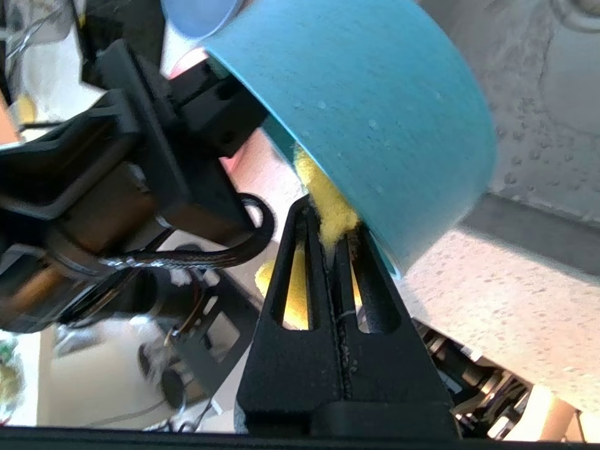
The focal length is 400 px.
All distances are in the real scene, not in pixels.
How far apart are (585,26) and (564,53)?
0.032m

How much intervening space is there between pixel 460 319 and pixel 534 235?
0.578ft

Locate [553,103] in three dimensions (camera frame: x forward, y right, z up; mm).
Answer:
(491, 304, 146)

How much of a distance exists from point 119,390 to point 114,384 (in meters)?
0.050

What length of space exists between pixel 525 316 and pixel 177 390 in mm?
1738

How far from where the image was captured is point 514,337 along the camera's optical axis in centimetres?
34.8

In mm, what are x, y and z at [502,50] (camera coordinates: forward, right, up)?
(527, 261, 226)

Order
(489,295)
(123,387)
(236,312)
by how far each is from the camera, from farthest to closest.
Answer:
(123,387) > (236,312) > (489,295)

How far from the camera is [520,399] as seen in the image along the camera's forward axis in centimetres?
100.1

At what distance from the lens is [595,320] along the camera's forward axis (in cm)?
31.0

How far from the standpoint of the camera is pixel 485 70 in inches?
21.30

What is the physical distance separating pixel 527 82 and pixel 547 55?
0.114ft

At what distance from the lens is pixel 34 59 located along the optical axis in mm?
1033

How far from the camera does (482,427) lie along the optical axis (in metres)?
1.056

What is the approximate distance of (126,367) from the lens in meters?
1.959

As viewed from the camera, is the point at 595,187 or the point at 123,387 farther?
the point at 123,387

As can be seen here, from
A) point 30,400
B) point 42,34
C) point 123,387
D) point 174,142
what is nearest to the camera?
point 174,142

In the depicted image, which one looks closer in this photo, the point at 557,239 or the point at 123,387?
the point at 557,239

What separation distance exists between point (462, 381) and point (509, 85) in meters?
0.771

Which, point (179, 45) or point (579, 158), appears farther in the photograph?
point (179, 45)

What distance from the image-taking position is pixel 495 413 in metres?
1.052

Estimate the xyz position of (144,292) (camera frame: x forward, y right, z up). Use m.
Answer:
(0.552, -0.217, -0.093)

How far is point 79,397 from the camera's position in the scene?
1.660 metres
